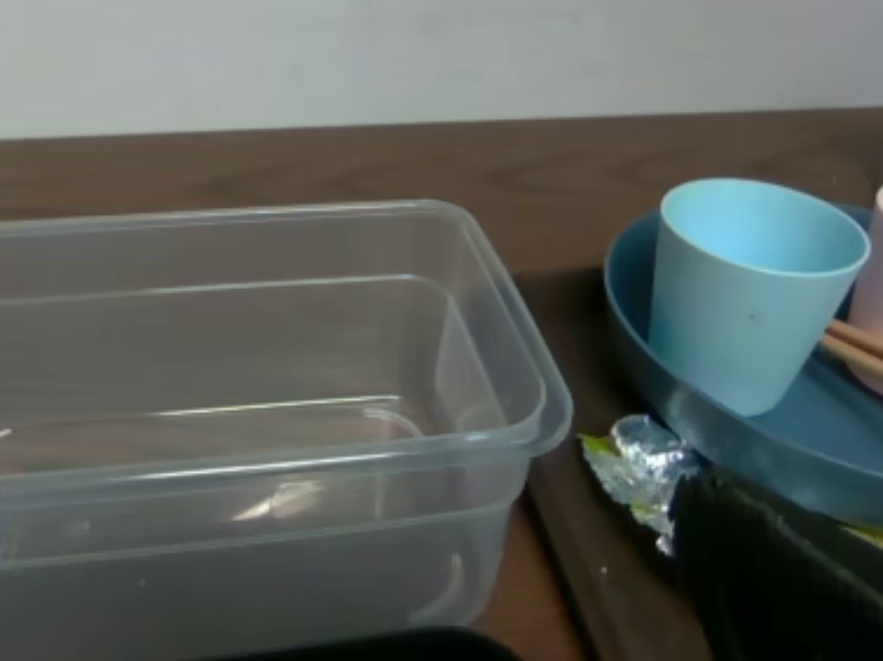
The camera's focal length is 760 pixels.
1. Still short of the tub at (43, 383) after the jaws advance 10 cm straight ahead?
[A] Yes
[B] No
A
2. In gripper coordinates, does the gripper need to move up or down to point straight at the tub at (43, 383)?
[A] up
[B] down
B
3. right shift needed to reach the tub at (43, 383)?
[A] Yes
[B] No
B
